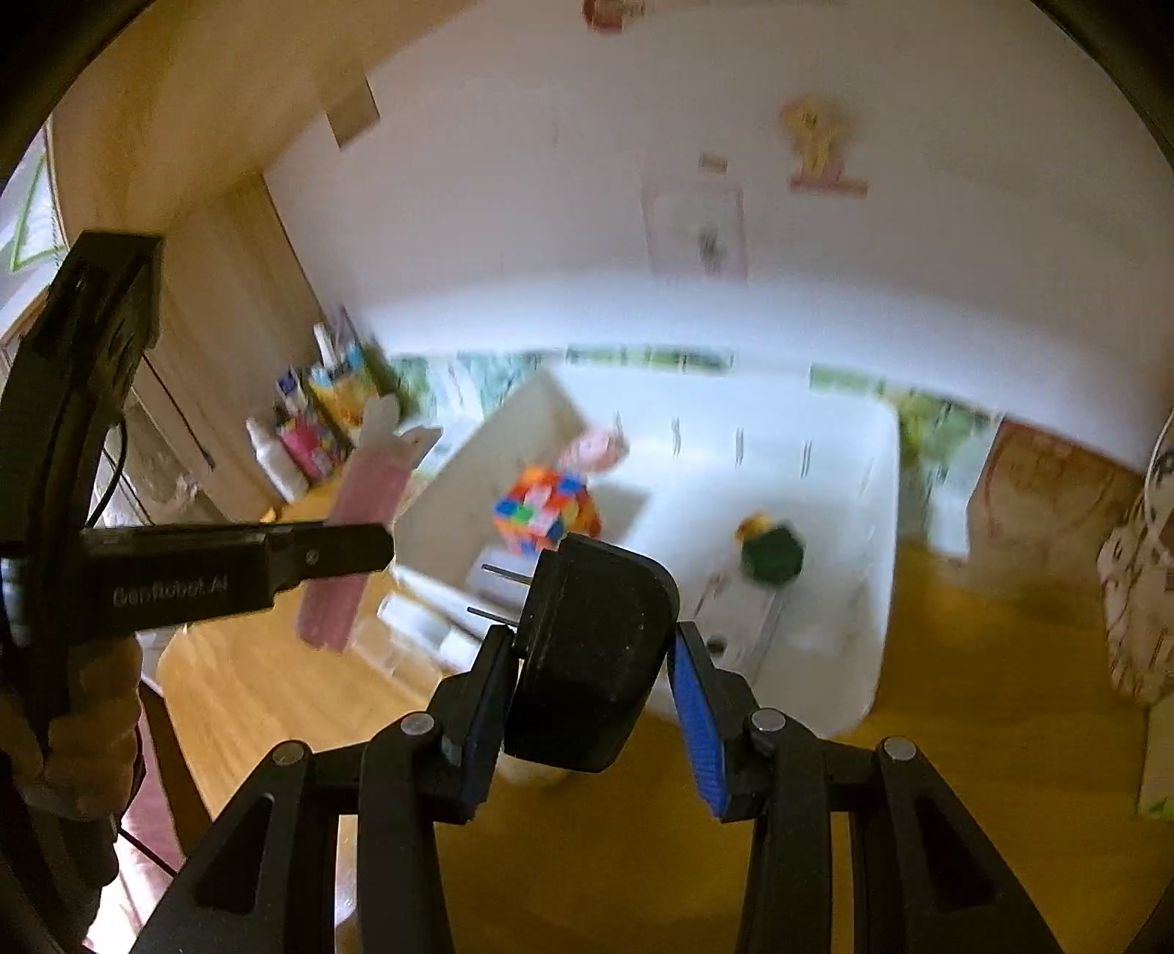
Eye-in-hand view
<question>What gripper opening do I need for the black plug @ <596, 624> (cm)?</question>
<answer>3.5 centimeters</answer>
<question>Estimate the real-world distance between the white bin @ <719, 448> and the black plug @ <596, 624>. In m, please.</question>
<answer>0.312 meters</answer>
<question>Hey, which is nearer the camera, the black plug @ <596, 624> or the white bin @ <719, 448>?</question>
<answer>the black plug</answer>
